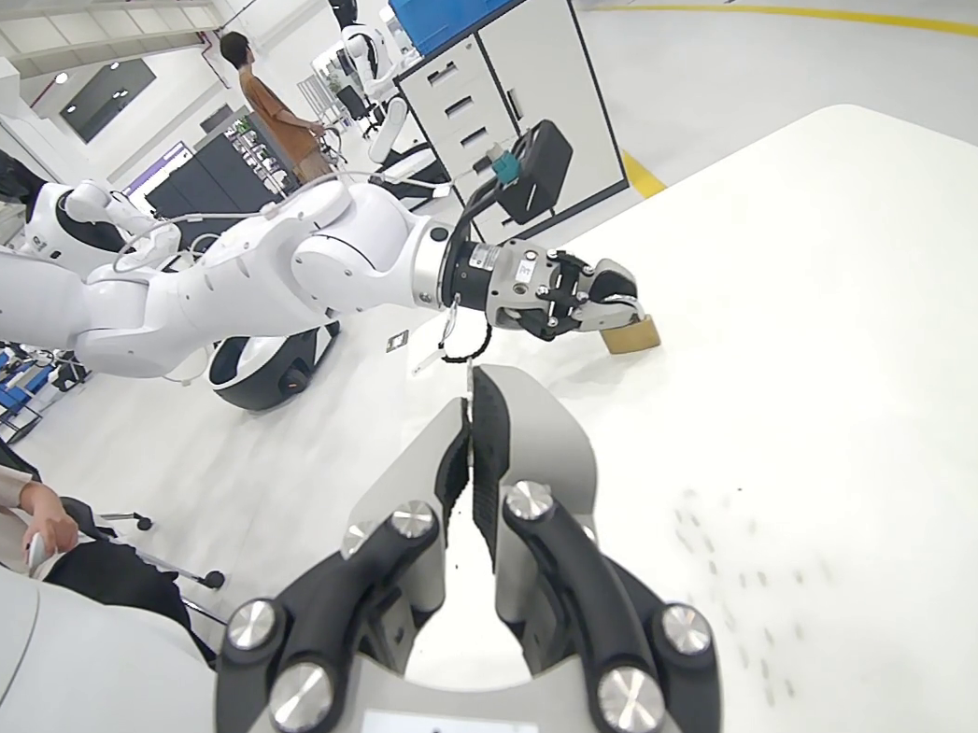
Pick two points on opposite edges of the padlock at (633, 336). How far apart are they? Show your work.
Physical span ≈ 4.2 cm
Edges: (606, 346), (655, 329)
Span in pixels = √((655 - 606)² + (346 - 329)²) = 52 px
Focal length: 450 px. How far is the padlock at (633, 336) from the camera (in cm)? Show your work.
Depth = focal length · physical span / span in pixels = 450 · 4.2 / 52 = 36.3 cm
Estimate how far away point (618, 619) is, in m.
0.067
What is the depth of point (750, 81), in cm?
216.3
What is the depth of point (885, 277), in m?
0.306
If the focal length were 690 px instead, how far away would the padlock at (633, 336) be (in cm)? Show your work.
Depth = focal length · physical span / span in pixels = 690 · 4.2 / 52 = 55.7 cm
